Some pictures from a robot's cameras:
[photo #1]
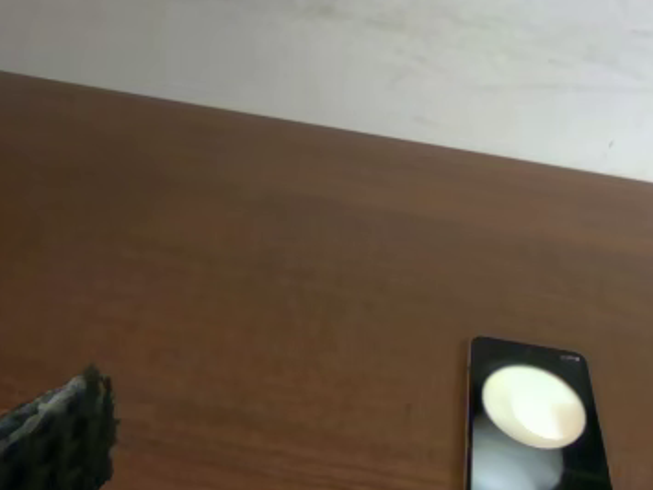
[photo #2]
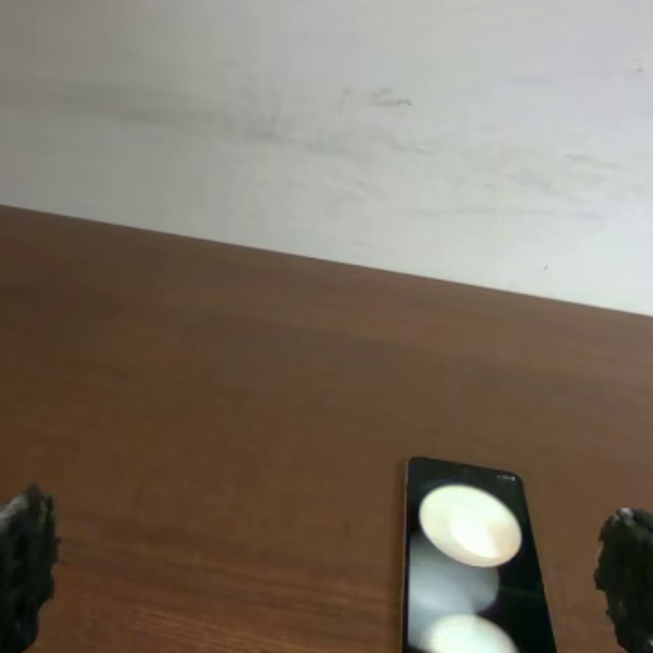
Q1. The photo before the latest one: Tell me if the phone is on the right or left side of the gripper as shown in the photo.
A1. right

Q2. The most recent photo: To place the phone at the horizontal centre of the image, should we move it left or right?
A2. left

